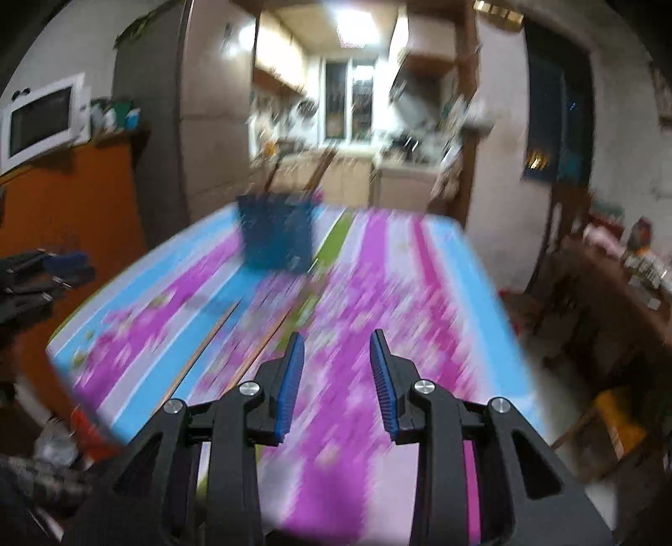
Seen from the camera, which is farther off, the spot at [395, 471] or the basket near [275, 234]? the basket near [275, 234]
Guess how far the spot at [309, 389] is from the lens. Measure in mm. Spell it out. two hundred fifty-six millimetres
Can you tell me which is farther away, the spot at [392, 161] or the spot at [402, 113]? the spot at [402, 113]
